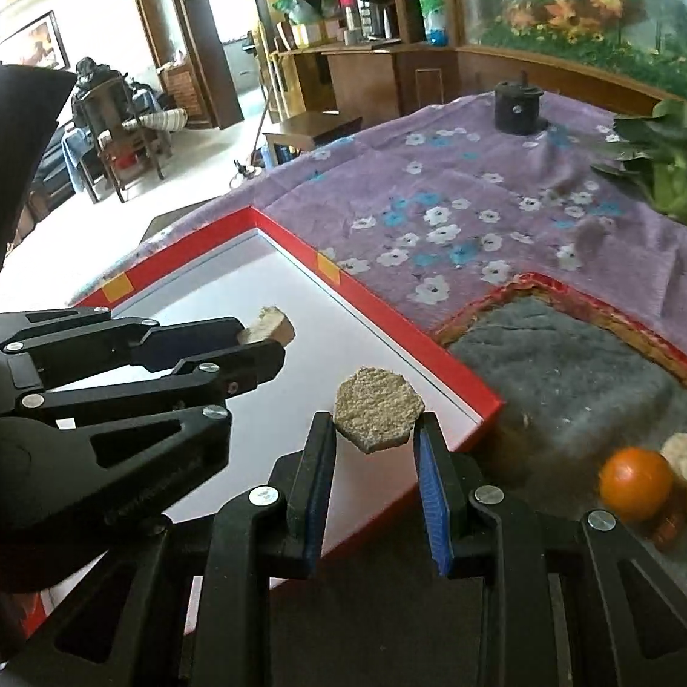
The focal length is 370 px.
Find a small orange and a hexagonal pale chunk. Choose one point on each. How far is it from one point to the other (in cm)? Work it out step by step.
Small orange: pixel (635, 477), depth: about 11.5 cm
Hexagonal pale chunk: pixel (376, 409), depth: about 11.5 cm
Difference in the image plane: about 11.2 cm
Depth difference = 11.5 - 11.5 = 0.0 cm
Distance = sqrt(difference in the image plane^2 + depth difference^2) = sqrt(11.2^2 + 0.0^2) = 11.2 cm
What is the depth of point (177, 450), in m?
0.077
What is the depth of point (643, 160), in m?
0.261
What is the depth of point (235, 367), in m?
0.135
